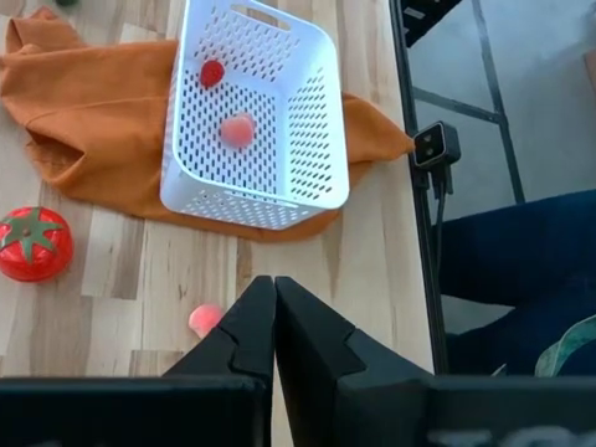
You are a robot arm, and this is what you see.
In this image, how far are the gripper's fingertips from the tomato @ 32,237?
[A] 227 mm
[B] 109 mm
A
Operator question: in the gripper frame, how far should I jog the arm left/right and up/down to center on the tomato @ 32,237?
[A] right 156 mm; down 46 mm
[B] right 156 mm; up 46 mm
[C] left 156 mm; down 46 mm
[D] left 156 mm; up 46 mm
C
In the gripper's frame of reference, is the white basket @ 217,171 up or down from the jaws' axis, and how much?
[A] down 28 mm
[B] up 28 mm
A
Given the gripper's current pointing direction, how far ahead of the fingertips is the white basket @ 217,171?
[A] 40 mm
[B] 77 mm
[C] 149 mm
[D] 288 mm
D
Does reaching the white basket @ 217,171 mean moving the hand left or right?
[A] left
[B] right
A
